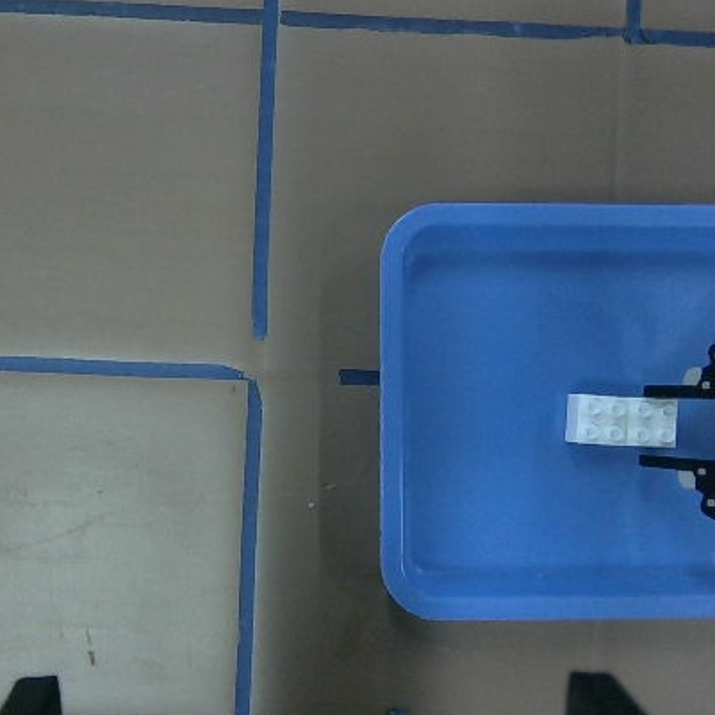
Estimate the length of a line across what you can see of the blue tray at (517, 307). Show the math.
True size ≈ 26.4 cm
Opposite edges: (600, 205), (600, 617)
Size in the image = 617 − 205 = 412 px
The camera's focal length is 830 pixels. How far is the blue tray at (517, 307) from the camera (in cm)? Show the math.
Distance = focal length × true size / size in the image = 830 × 26.4 / 412 = 53.2 cm
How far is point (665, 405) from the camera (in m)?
0.541
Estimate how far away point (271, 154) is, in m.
0.560
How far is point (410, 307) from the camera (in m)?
0.559
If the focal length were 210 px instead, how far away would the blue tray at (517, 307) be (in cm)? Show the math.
Distance = focal length × true size / size in the image = 210 × 26.4 / 412 = 13.5 cm
